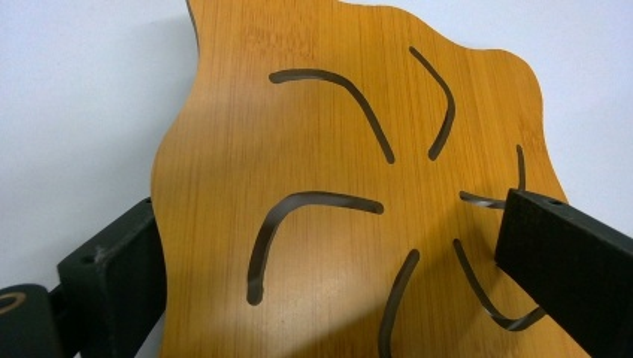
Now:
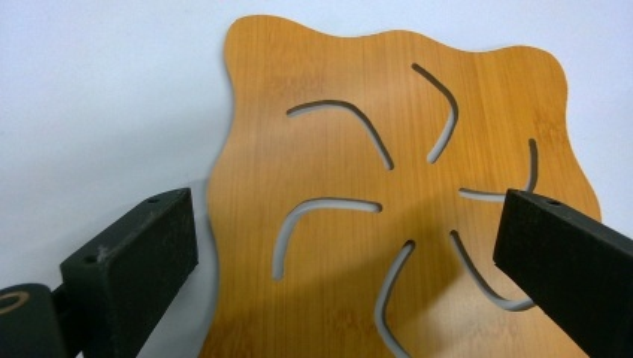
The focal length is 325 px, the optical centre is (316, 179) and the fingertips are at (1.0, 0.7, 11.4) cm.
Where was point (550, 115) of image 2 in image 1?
[531, 123]
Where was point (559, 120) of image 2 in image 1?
[538, 129]
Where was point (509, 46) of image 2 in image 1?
[494, 49]
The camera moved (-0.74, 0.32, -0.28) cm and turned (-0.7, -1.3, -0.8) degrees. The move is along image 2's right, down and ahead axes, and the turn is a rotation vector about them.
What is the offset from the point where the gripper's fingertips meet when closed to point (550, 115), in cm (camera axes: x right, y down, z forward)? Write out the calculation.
Match in image 1: (531, 123)
Lens distortion: small
Without the rotation = (531, 123) rotated by (0.7, 1.3, 0.8) degrees = (543, 121)
Disparity in x = 543 − 550 = -7 px, too small to triangulate
Depth by eye ≈ 13.3 cm
Right of the camera = (x − centre x) × depth / focal length = (550 − 316) × 13.3 / 325 = 9.6 cm
Down from the camera = (y − centre y) × depth / focal length = (115 − 179) × 13.3 / 325 = -2.6 cm
From the fingertips = (right, down, depth) − fingertips = (9.6, -2.6, 13.3) − (1.0, 0.7, 11.4) = (8.6, -3.3, 1.9) cm
Would closing now pinch that exact spot? no
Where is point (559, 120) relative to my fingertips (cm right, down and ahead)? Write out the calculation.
Match in image 1: (538, 129)
Lens distortion: small
Without the rotation = (538, 129) rotated by (0.7, 1.3, 0.8) degrees = (550, 127)
Disparity in x = 550 − 559 = -9 px, too small to triangulate
Depth by eye ≈ 13.3 cm
Right of the camera = (x − centre x) × depth / focal length = (559 − 316) × 13.3 / 325 = 9.9 cm
Down from the camera = (y − centre y) × depth / focal length = (120 − 179) × 13.3 / 325 = -2.4 cm
From the fingertips = (right, down, depth) − fingertips = (9.9, -2.4, 13.3) − (1.0, 0.7, 11.4) = (8.9, -3.1, 1.9) cm
Would closing now pinch that exact spot? no
